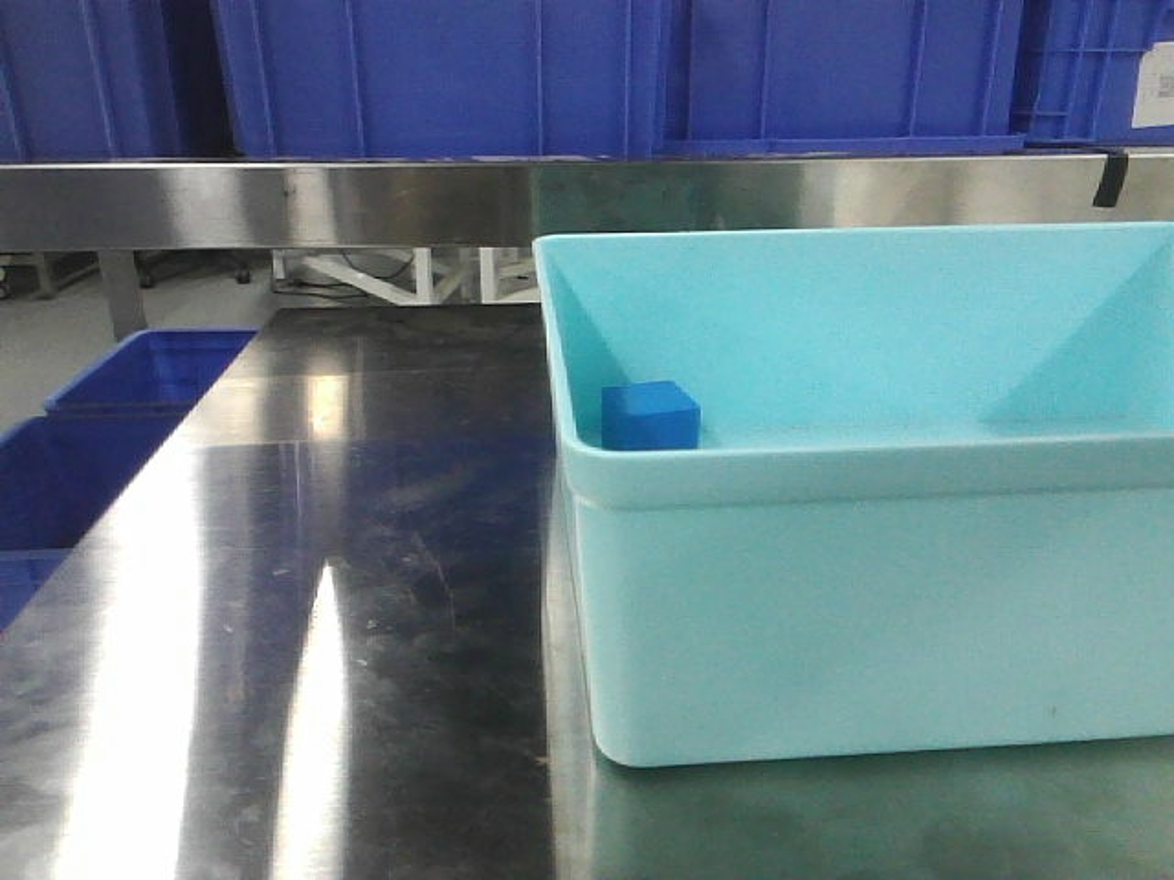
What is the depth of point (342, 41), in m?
0.669
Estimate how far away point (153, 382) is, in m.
1.433
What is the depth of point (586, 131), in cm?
70.9
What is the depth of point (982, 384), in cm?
46.0
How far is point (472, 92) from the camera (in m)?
0.692
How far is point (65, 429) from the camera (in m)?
1.082
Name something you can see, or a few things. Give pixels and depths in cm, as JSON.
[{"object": "blue crate", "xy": [298, 79], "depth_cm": 68.0}]
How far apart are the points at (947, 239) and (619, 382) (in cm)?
17.3
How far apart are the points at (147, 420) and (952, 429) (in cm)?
96.5
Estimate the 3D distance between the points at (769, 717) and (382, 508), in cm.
20.5
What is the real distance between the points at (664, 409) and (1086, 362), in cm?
23.2
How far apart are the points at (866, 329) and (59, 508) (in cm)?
103.1
